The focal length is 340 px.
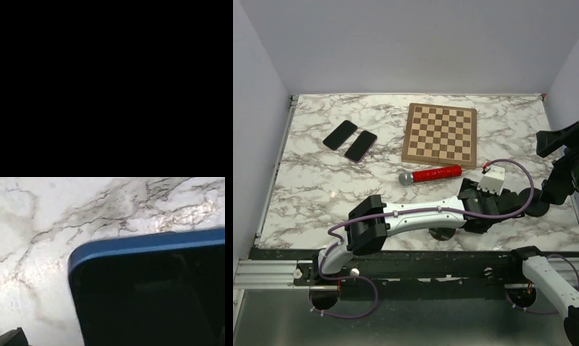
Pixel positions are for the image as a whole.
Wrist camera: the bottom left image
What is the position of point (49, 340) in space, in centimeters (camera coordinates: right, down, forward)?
(-4.9, 6.1, 26.5)

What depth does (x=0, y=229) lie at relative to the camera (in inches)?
10.77

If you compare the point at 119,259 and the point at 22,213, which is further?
the point at 22,213

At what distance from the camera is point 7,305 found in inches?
10.59

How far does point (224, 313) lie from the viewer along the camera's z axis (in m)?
0.132

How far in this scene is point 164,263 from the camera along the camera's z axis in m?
0.106

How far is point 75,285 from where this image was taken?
11.0 centimetres

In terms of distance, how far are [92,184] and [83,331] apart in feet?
0.545

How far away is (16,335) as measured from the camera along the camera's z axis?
0.142 m

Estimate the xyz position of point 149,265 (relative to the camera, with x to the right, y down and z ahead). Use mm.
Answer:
(11, 1, 106)

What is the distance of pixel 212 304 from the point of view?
0.413ft

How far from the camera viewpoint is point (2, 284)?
0.270 metres

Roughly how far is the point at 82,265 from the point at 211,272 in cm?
4.3

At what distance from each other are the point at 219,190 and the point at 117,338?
6.97 inches

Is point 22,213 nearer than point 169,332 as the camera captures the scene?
No

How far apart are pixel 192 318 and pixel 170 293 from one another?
0.068ft

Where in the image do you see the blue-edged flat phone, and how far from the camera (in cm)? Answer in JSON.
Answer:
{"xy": [169, 243], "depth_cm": 10.3}

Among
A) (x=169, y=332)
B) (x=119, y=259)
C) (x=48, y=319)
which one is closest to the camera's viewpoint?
(x=119, y=259)
